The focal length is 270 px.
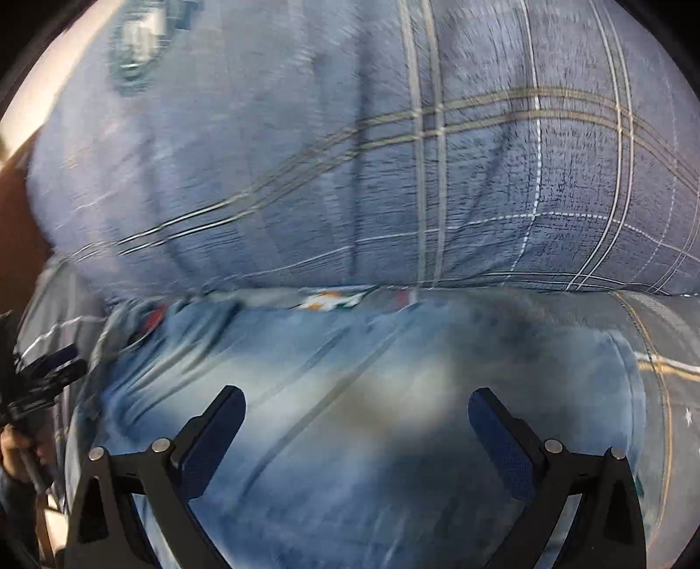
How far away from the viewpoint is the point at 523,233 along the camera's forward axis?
0.179 meters

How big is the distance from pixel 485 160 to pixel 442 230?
0.068m

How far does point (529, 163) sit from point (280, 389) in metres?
0.252

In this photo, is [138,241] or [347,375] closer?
[347,375]

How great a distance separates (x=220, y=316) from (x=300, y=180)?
0.176 m

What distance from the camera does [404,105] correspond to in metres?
0.136

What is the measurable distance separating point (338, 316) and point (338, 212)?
0.094 metres

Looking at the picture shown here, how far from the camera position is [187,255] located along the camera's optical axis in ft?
0.870

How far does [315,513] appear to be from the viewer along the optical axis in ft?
0.428

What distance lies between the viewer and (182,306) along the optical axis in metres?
0.304

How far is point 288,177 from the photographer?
7.42 inches

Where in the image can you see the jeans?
(350, 394)

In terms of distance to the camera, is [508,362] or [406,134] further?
[508,362]

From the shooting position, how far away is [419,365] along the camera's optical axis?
0.199 m

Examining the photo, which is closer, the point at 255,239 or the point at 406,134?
the point at 406,134

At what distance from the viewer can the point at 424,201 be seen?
184 millimetres

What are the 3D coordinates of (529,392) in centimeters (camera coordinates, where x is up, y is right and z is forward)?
(-6.4, 12.8, 16.0)

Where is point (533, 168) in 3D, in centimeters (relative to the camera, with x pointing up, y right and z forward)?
(9.7, 12.6, 14.0)
